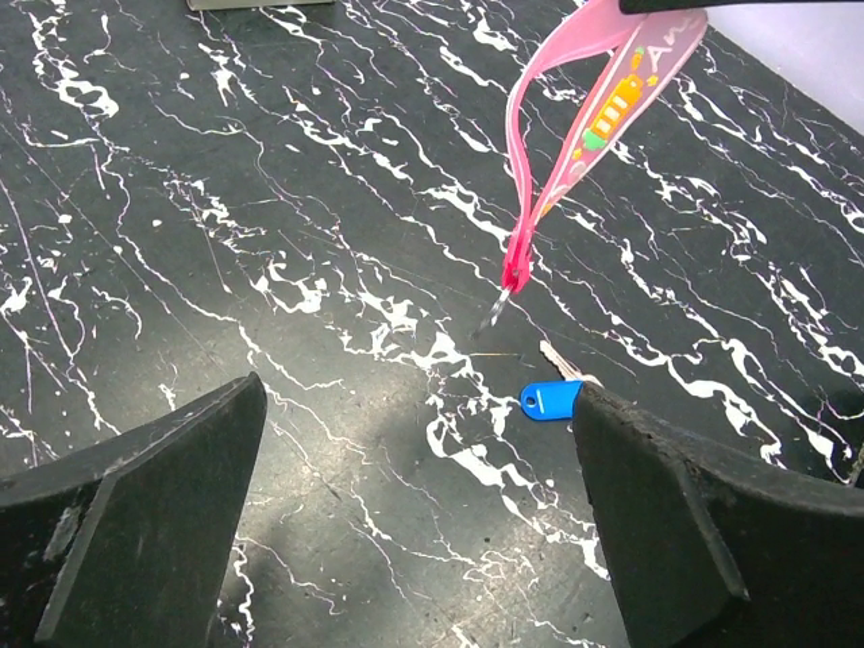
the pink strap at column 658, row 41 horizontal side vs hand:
right
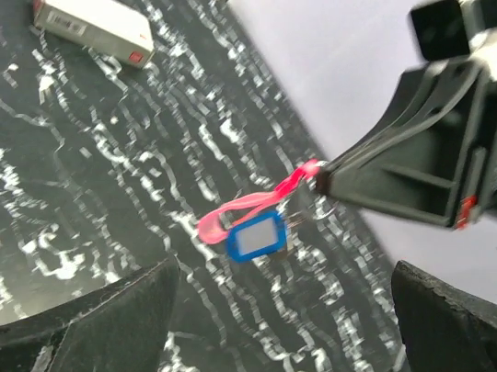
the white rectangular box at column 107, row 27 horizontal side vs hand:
left
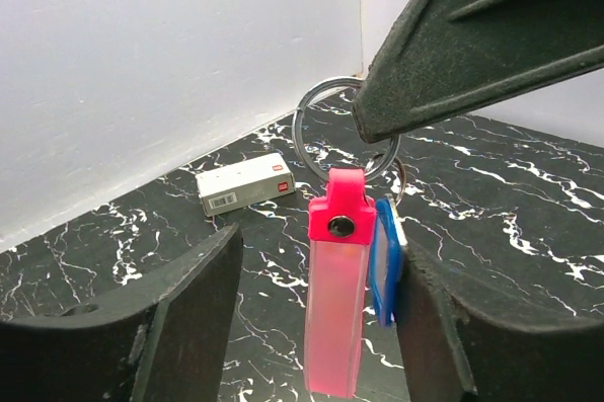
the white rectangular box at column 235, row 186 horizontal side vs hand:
left
